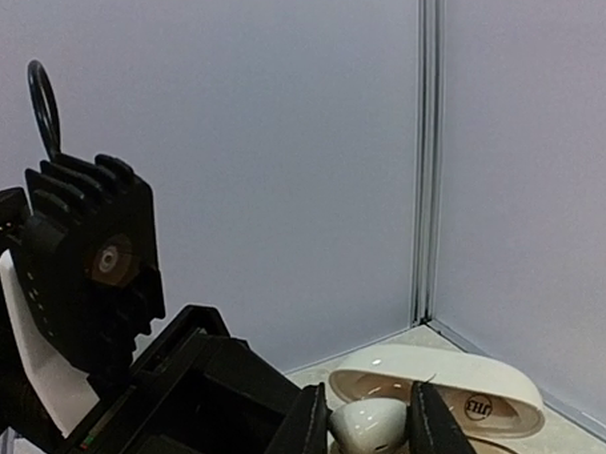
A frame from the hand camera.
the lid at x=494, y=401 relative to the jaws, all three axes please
32 mm to the right / 9 mm down / 5 mm forward
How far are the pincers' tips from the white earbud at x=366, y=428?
around 6 mm
